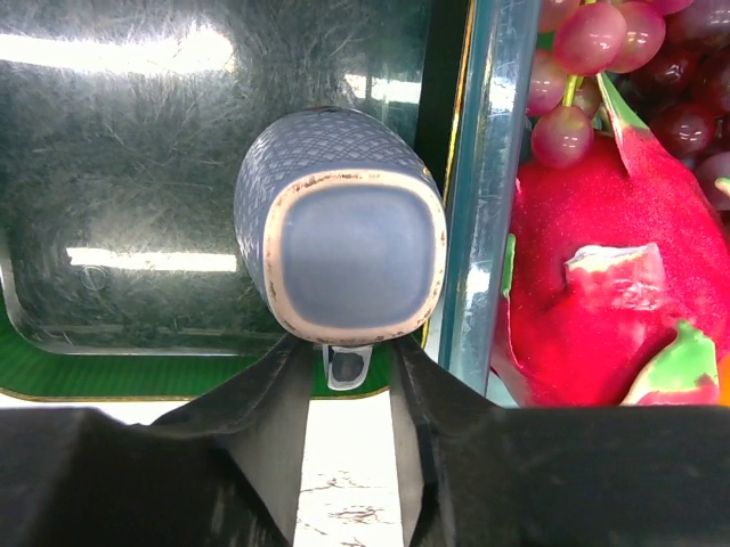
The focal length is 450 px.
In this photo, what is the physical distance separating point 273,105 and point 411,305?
107mm

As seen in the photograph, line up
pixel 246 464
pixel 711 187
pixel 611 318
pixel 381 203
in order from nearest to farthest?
pixel 246 464 < pixel 381 203 < pixel 611 318 < pixel 711 187

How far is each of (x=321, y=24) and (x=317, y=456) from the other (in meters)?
0.199

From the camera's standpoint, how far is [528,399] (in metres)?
0.154

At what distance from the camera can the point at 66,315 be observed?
185 mm

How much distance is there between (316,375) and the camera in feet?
0.636

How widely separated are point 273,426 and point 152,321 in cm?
12.8

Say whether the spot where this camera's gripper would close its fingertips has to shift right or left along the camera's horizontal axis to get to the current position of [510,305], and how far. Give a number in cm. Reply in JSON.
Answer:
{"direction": "right", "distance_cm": 5.1}

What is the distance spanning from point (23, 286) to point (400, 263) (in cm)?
16.5

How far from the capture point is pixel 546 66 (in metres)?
0.126

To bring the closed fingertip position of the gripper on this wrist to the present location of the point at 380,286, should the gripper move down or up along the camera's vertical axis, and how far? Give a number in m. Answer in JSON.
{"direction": "up", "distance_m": 0.017}

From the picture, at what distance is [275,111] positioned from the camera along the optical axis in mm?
172

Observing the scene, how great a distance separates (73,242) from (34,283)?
0.95 inches

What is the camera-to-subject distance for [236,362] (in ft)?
0.653

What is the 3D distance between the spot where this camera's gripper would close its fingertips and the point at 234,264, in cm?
6.8

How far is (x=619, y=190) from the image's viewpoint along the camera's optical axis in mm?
130

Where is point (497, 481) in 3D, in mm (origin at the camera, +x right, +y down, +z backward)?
(11, 18, -38)

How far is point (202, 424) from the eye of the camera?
70 mm

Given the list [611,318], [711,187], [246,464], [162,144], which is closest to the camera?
[246,464]

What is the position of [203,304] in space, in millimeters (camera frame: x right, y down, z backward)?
(-71, 12, -192)

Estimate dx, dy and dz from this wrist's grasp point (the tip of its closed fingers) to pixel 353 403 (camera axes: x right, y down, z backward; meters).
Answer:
(-0.001, 0.045, -0.076)

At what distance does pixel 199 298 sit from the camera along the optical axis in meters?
0.191

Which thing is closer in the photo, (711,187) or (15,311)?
(711,187)

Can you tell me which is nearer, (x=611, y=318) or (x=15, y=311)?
(x=611, y=318)

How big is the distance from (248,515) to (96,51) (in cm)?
16.5

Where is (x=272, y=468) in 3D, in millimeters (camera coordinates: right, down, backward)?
(-19, 37, -86)

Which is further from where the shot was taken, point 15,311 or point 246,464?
point 15,311
